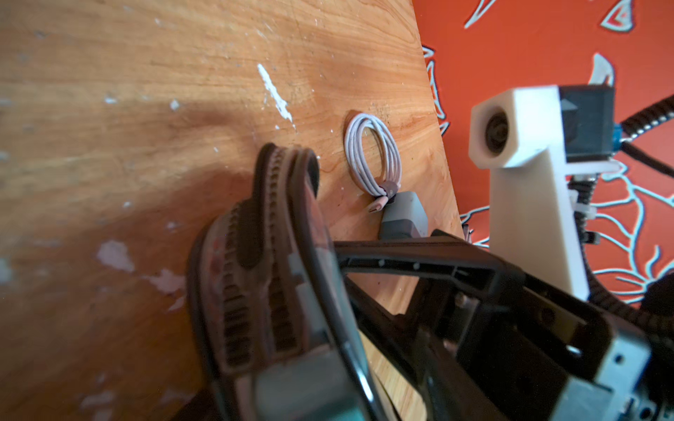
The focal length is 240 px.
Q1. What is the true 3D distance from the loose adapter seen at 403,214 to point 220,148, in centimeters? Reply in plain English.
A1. The segment joining the loose adapter seen at 403,214 and point 220,148 has a length of 13.1 centimetres.

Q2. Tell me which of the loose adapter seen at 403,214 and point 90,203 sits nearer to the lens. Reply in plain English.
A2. Of the loose adapter seen at 403,214 and point 90,203, the camera is closer to point 90,203.

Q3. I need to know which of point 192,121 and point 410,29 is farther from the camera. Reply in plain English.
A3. Between point 192,121 and point 410,29, the object deeper in the scene is point 410,29.

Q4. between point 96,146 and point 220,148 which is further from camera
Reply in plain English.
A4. Comparing how far point 96,146 and point 220,148 are from the camera, the farther is point 220,148.

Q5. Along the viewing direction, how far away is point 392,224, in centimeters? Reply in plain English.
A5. The z-distance from the camera to point 392,224 is 17.9 centimetres.

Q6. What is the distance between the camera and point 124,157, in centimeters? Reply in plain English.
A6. From where the picture was taken, point 124,157 is about 6.9 centimetres away.

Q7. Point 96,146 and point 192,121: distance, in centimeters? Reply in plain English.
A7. The 3D distance between point 96,146 and point 192,121 comes to 2.8 centimetres.

